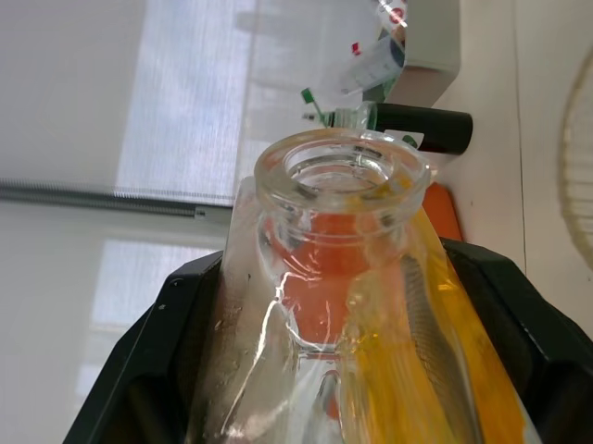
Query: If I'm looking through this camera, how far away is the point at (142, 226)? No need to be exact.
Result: 76 cm
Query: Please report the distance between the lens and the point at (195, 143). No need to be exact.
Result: 78 cm
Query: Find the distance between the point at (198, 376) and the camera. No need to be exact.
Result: 7 cm
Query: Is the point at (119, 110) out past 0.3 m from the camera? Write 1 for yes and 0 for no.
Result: 1
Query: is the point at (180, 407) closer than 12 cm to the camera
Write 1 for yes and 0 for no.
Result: 1
